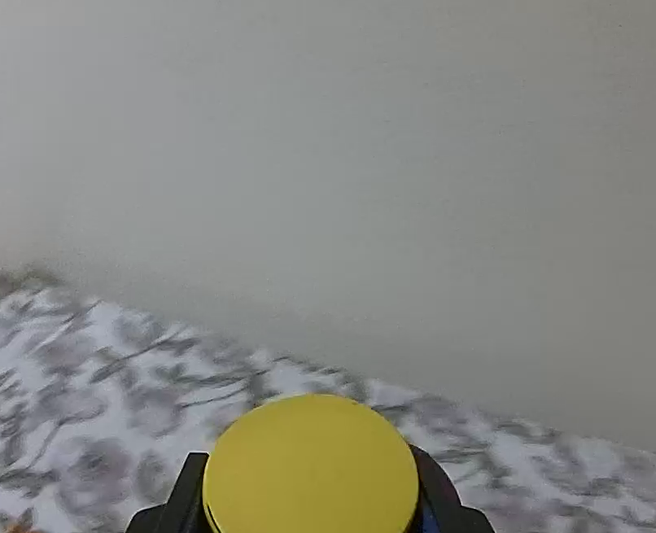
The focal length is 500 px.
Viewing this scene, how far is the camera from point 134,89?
455mm

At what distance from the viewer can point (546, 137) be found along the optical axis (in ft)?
1.243

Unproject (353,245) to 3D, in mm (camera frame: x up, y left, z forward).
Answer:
(19, -23, 457)

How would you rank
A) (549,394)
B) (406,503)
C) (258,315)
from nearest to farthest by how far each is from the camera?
(406,503), (549,394), (258,315)

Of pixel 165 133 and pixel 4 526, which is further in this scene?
pixel 165 133

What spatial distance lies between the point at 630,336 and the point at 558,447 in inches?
5.04

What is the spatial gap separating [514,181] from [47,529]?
0.442 m

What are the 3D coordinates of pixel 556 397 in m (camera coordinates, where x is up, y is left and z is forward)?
(-0.124, -0.230, 0.451)

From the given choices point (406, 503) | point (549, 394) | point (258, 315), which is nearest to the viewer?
point (406, 503)

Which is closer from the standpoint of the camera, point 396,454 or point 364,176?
point 396,454

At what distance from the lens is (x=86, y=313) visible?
1.580 ft

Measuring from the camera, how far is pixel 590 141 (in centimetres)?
36.9

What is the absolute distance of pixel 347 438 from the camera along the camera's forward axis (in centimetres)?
10.4

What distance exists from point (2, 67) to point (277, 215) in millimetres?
395

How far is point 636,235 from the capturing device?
0.382 meters

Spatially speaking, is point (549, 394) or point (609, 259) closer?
point (609, 259)

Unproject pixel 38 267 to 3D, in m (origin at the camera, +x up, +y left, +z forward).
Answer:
(0.010, 0.373, 0.573)

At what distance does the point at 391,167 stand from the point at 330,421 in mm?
343

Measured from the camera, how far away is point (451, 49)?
0.375 m

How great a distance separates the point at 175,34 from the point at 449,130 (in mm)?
266

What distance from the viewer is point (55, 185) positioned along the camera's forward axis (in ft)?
1.705

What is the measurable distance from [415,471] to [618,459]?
407mm

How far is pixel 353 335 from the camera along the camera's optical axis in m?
0.489
